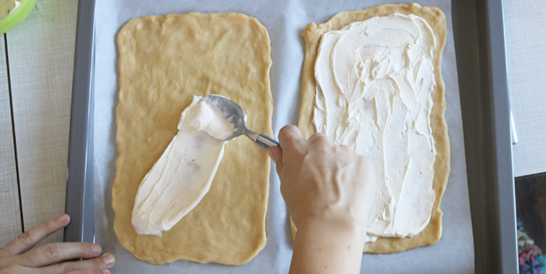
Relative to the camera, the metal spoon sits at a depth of 0.544 m.
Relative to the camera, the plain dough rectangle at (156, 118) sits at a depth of 0.562 m.
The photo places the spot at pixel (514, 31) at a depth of 0.573 m.
